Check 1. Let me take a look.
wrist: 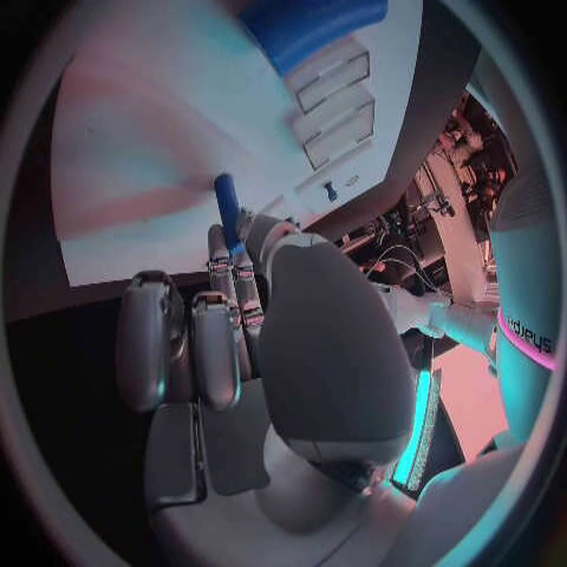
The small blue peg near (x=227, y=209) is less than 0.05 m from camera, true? no
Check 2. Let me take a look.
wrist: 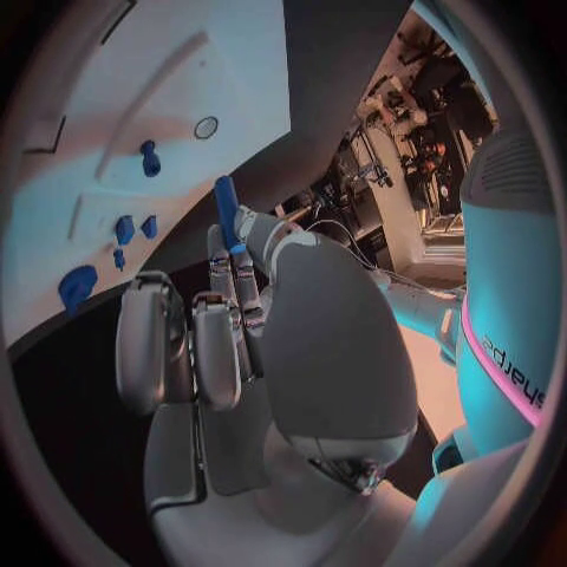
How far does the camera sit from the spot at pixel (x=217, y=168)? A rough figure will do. 0.17 m
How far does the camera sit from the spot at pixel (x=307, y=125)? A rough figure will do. 0.20 m
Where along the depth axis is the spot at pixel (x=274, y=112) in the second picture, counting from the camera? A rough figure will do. 0.14 m
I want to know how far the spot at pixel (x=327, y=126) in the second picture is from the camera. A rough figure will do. 0.23 m
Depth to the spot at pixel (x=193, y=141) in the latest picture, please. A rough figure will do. 0.11 m
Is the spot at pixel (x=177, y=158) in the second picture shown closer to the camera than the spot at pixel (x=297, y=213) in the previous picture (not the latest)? yes
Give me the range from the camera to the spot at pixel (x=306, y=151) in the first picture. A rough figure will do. 0.12 m
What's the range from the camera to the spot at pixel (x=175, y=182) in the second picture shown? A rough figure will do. 0.14 m
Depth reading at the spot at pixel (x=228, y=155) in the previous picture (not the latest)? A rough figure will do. 0.11 m
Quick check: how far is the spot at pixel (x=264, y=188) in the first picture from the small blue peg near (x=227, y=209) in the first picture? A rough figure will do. 0.08 m
